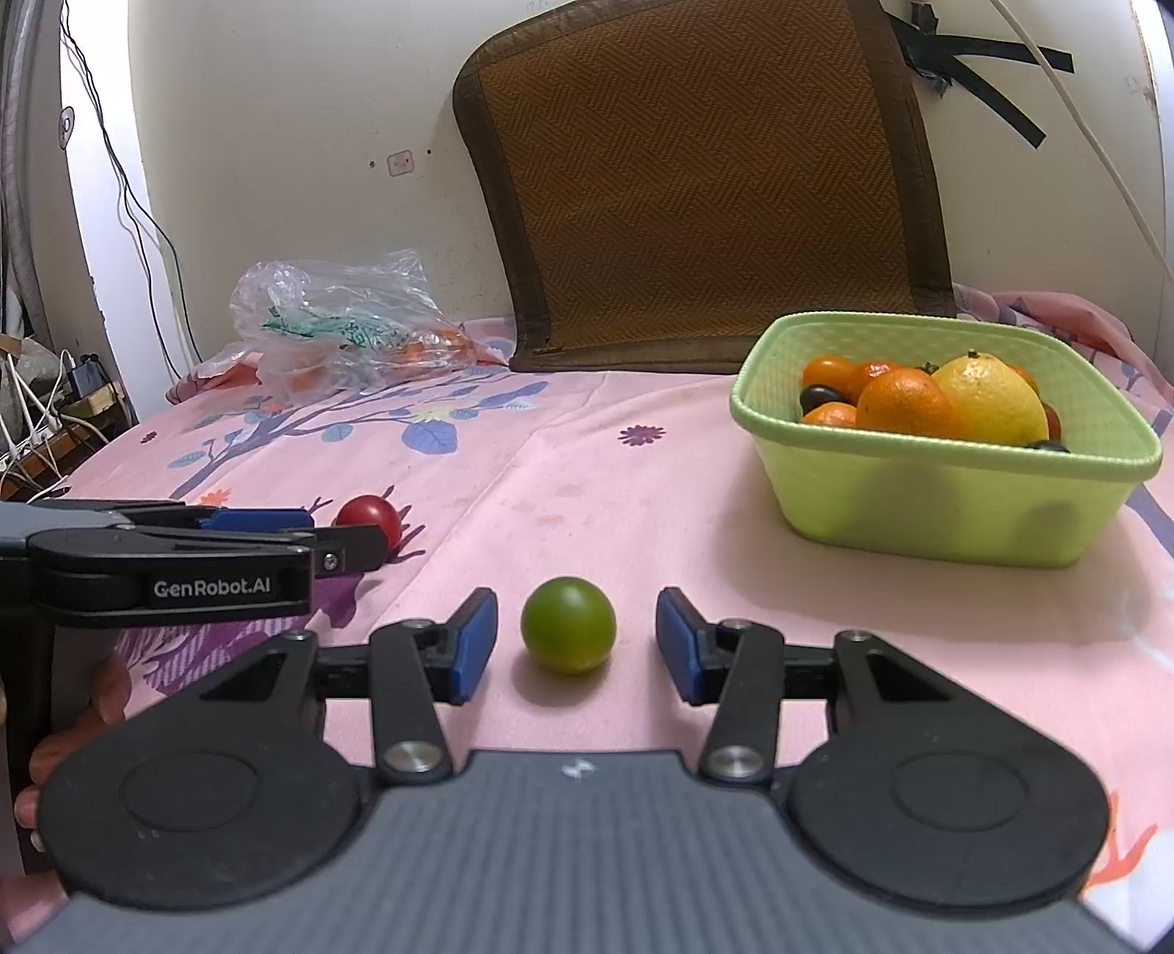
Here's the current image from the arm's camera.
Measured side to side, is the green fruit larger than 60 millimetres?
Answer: No.
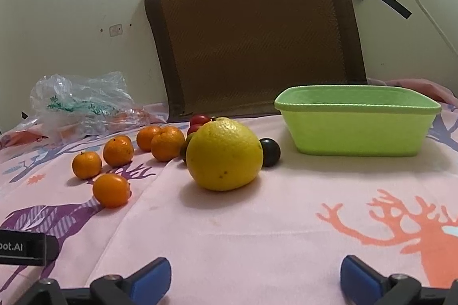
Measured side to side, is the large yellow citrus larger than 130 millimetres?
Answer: No.
